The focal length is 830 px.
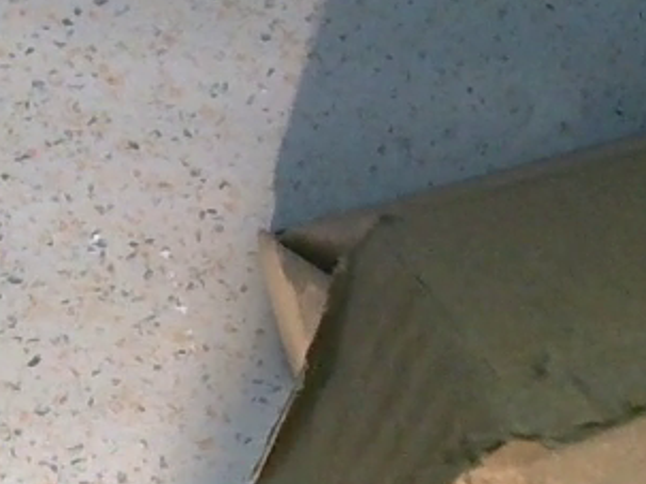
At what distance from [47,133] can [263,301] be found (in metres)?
0.086

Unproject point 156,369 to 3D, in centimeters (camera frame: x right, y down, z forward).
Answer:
(-5.3, 4.1, 26.3)

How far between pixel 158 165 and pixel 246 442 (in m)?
0.093

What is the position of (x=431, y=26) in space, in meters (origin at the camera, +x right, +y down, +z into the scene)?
(0.036, -0.072, 0.278)

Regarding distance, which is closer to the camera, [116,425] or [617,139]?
[116,425]

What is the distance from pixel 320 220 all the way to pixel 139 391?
79 mm

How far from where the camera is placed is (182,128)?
0.264 m

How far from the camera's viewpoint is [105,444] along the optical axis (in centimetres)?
26.0

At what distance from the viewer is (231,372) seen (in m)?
0.266

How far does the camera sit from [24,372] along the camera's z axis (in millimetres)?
256

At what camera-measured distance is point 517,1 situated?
0.926ft

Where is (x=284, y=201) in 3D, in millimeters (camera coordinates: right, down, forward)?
(-13, -13, 269)

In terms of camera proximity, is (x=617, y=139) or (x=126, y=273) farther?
(x=617, y=139)

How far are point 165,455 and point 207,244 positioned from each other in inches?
2.69

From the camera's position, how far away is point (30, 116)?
25.7 cm

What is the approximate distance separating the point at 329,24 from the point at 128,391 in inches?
5.30

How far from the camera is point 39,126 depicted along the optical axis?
257 mm

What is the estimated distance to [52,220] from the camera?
258 mm

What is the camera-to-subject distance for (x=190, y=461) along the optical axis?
0.264 meters

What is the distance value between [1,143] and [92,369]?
0.249ft
